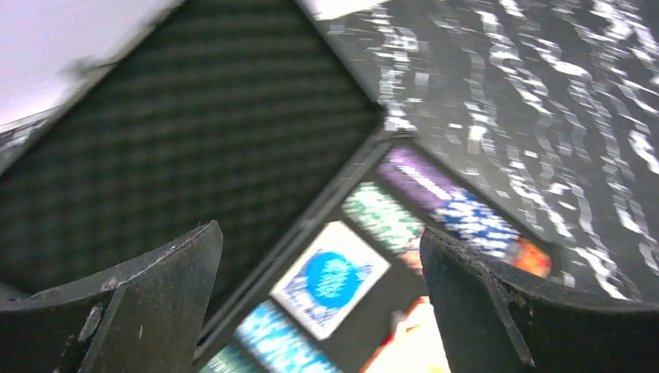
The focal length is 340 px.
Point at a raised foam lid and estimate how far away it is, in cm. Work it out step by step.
Pixel: (194, 132)
Endpoints: (95, 86), (261, 260)
Apparent span = √((261 − 95)² + (260 − 86)²) = 240 px
Physical span ≈ 20.2 cm
Depth = focal length × physical span ÷ apparent span = 340 × 20.2 ÷ 240 = 28.6 cm
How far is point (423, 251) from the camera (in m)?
0.142
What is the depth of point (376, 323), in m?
0.307
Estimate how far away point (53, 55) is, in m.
0.386
